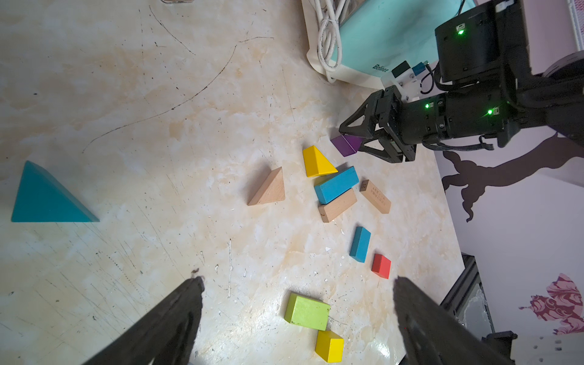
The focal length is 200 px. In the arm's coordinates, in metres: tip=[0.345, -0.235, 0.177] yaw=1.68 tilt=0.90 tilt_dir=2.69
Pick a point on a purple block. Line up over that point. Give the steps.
Purple block: pixel (346, 146)
Going straight down, the gripper lands at: (213, 256)
Gap right in the picture ≈ 0.197 m
Gap up in the picture ≈ 0.157 m
Picture right, in the arm's axes = (cos(yaw), sin(yaw)) = (cos(1.68), sin(1.68)) = (-0.109, 0.994)
Picture up, in the arm's axes = (-sin(yaw), cos(yaw)) = (-0.994, -0.109)
Move = gap right × picture right + gap up × picture up = 0.197 × (-0.109, 0.994) + 0.157 × (-0.994, -0.109) = (-0.178, 0.179) m
Target = tip + move = (0.345, -0.235) + (-0.178, 0.179) = (0.167, -0.056) m
Length of the move = √((-0.178)² + 0.179²) = 0.252 m
Lined up before moving (within 0.02 m)? 0.252 ≥ 0.02, so no
